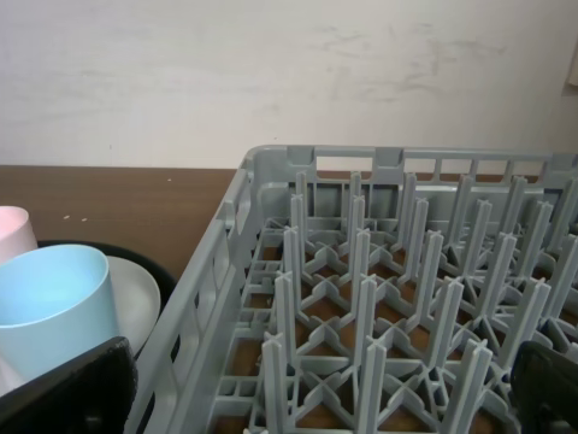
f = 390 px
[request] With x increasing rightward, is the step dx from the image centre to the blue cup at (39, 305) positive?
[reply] No
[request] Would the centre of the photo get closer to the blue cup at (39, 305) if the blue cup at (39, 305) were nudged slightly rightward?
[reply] Yes
